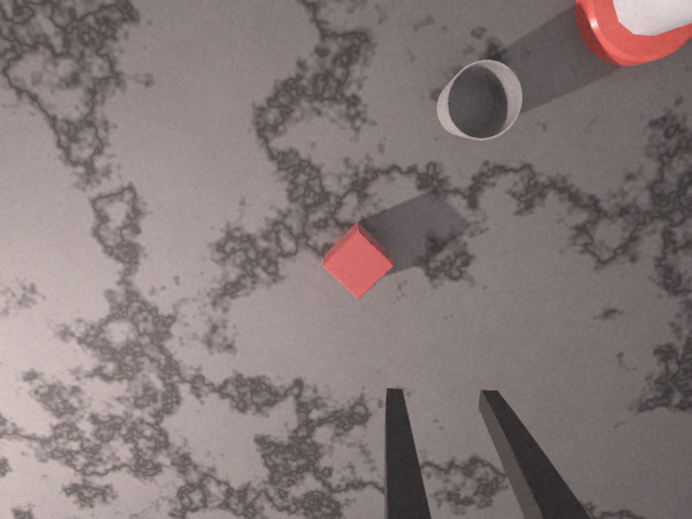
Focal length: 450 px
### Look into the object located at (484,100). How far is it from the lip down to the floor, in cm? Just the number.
5

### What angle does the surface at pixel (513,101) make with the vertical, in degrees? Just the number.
4

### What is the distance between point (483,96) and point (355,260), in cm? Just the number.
16

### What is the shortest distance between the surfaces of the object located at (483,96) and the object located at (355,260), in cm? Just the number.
10

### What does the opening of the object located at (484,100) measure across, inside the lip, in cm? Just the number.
5

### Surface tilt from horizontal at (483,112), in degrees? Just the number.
0

